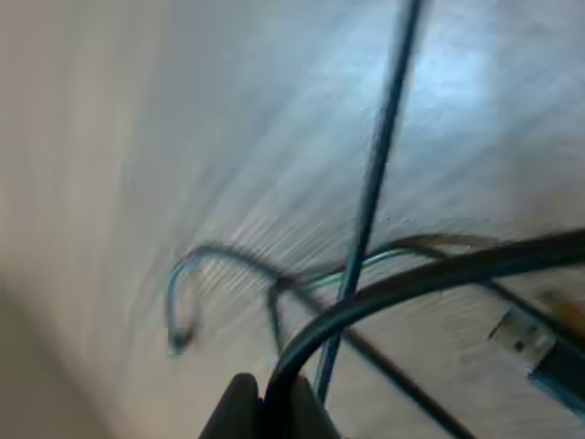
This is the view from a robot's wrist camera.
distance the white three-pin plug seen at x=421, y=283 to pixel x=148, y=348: no white three-pin plug in this image
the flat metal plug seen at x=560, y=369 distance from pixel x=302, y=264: 3.7 inches
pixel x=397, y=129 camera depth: 5.6 inches
